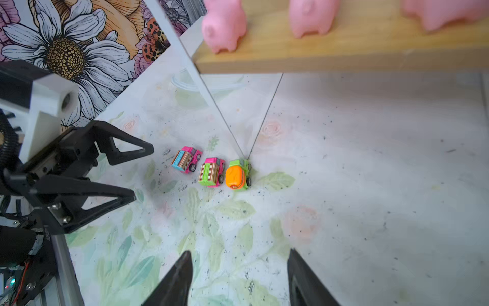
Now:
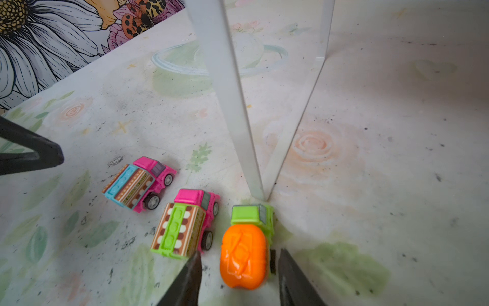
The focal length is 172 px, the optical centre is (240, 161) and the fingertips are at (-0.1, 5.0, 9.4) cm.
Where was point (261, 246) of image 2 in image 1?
[240, 172]
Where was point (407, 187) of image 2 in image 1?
[310, 144]
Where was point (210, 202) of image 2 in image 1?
[220, 162]
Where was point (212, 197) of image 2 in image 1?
[221, 160]
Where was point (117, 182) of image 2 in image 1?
[177, 158]
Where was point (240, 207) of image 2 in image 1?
[232, 161]
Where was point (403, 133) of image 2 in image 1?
[315, 117]
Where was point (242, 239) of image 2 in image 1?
[232, 171]
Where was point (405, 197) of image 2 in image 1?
[308, 148]
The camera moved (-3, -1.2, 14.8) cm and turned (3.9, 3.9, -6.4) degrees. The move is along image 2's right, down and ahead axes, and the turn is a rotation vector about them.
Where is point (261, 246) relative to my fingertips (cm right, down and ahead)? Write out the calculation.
Match in image 1: (240, 172)
Lens distortion: small, but non-square pixels can throw off triangulation
Estimated depth ≈ 9.0 cm
Right of the camera ≈ 1.2 cm
Down from the camera ≈ 4.2 cm
From the fingertips = (right, down, depth) − fingertips = (1.2, 4.2, 9.0) − (-0.1, 5.0, 9.4) = (1.3, -0.8, -0.4) cm
Is that point where the fingertips would close? yes
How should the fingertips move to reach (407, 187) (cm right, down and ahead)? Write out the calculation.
Match in image 1: (310, 144)
Lens distortion: small
Corrected for the turn = (310, 144) rotated by (-3.9, -3.9, 6.4) degrees = (297, 163)
Shift in x = 297 − 407 = -110 px
Pixels from centre = 297 − 240 = 57 px
Depth = (focal length × move right − pixels from centre × move ahead) / shift = (172 × (-3) − 57 × 14.8) / (-110) = (-516 − 843.6) / (-110) = -1359.6 / (-110) = 12.4 cm
Right of the camera ≈ 12.1 cm
Down from the camera ≈ 1.7 cm
From the fingertips = (right, down, depth) − fingertips = (12.1, 1.7, 12.4) − (-0.1, 5.0, 9.4) = (12.2, -3.3, 3.0) cm
Is that point where the fingertips would close? no
